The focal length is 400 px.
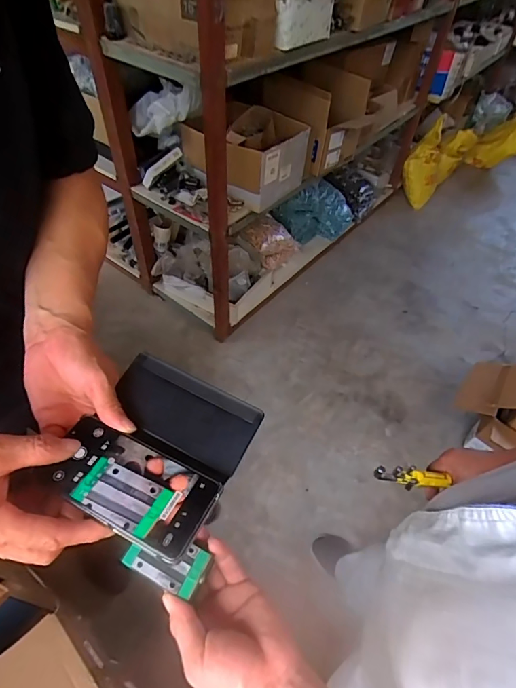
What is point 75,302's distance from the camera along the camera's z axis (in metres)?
0.44

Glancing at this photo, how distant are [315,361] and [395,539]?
1.42m

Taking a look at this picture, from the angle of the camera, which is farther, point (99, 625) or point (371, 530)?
point (371, 530)

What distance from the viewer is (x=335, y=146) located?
1.72 metres

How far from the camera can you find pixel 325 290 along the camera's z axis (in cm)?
212.6

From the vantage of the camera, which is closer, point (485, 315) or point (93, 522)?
point (93, 522)

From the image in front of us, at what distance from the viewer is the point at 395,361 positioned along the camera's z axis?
190.2cm

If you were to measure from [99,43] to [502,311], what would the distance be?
211.2 cm

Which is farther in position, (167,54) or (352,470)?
(352,470)

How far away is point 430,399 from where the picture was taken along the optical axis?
69.19 inches

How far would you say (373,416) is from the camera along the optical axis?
1650 mm

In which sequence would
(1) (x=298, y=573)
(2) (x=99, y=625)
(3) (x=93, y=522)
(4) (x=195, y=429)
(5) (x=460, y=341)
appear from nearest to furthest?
(3) (x=93, y=522), (4) (x=195, y=429), (2) (x=99, y=625), (1) (x=298, y=573), (5) (x=460, y=341)

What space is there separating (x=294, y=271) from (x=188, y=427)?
1.84 metres

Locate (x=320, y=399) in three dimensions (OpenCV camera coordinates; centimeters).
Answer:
(26.0, 23.1, 168.3)

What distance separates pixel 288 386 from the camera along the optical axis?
169.3 cm

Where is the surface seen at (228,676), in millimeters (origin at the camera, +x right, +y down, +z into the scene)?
(-23, 263, 318)

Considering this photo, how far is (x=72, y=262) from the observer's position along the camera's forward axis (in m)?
0.46

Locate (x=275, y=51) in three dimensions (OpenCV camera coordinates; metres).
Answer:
(0.056, -0.914, 1.256)

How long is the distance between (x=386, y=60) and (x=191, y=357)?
1812 millimetres

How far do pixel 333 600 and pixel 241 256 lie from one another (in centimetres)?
133.2

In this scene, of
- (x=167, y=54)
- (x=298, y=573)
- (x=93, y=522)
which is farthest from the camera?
(x=298, y=573)

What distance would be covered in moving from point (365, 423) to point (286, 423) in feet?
1.08

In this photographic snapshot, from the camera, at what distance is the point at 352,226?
2406mm
